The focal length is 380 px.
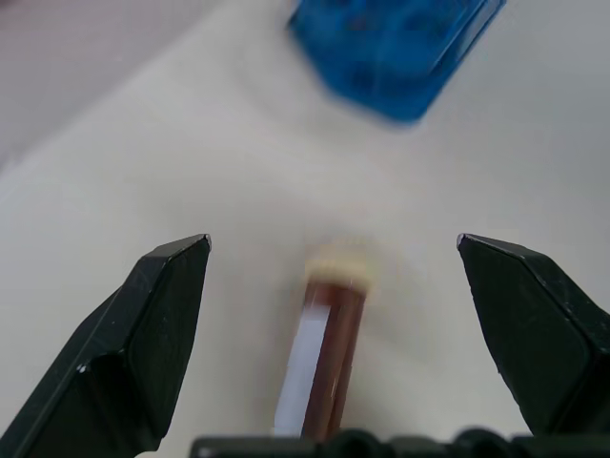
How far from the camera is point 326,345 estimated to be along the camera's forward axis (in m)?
0.15

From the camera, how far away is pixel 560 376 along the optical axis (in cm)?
6.5

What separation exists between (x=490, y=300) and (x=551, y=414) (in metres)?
0.03

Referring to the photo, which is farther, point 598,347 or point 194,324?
point 194,324

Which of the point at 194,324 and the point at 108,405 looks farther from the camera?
the point at 194,324

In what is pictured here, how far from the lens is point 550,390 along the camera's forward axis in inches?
2.66

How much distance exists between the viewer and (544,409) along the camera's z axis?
6.9 centimetres

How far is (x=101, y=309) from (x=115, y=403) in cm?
1.6

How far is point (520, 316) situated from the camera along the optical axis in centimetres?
7.6

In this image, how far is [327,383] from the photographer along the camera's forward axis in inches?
5.74

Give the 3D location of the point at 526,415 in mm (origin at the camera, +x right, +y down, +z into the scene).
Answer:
(45, 37, 74)

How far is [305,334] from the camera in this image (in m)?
0.15

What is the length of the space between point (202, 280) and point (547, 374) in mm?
78

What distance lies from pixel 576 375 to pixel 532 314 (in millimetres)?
13

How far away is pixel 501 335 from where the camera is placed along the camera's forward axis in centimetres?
8.2

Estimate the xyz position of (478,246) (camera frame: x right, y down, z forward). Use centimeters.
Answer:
(4.3, 0.4, 9.2)

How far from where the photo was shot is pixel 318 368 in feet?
0.49

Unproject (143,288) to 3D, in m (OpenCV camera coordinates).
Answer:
(-0.029, 0.011, 0.068)

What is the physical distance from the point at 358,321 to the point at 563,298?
0.10 meters
